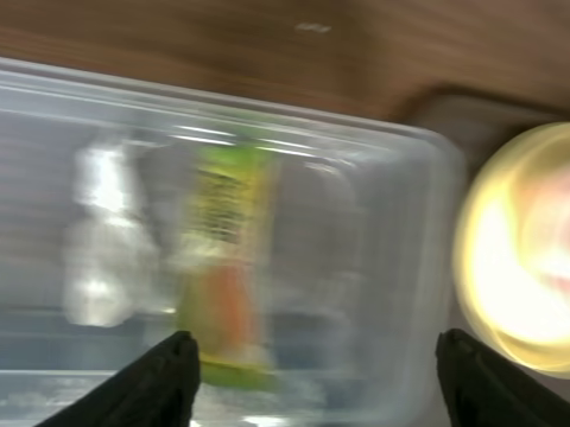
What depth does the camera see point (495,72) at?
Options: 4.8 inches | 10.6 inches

10.6 inches

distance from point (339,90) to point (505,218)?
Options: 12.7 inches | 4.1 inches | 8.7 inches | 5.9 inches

5.9 inches

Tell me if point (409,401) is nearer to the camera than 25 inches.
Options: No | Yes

Yes

